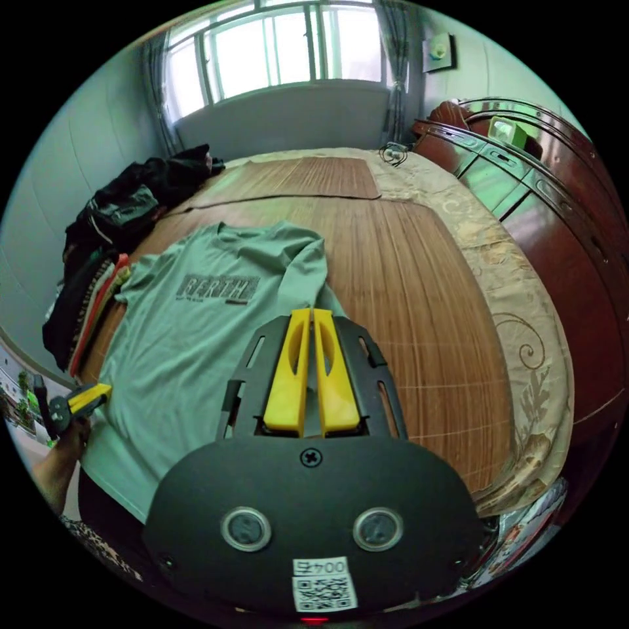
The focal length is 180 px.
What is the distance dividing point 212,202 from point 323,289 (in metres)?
0.674

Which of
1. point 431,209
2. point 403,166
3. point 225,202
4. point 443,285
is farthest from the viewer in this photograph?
point 403,166

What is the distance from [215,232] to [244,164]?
0.931 metres

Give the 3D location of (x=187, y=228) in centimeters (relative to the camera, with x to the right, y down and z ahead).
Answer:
(-45.9, -32.2, 50.7)

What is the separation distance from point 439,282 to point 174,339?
542mm

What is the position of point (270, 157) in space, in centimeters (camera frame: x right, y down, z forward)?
(-31.3, -110.7, 93.6)

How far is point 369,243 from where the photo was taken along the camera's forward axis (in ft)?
1.293

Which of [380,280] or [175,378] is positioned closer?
[175,378]

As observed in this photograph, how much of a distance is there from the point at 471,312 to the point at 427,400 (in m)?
0.201

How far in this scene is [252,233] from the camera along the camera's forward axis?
1.399ft

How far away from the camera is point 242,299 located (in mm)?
324

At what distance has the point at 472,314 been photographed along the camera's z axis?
276 millimetres

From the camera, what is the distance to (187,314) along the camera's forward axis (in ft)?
1.041

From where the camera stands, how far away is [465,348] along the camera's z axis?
246 millimetres

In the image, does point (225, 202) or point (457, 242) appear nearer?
point (457, 242)

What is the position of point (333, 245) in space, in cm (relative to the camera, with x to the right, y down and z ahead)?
(3.7, -16.9, 39.5)

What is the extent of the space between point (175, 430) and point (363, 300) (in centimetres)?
38.3

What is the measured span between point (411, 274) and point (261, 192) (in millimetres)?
616

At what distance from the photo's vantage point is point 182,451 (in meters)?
0.185

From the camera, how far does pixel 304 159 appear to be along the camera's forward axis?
834 mm

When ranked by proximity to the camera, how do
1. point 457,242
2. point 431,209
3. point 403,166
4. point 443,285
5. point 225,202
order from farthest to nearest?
point 403,166 > point 225,202 > point 431,209 > point 457,242 > point 443,285

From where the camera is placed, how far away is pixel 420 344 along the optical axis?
26.1 centimetres

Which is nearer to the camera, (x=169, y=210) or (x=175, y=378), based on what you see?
(x=175, y=378)
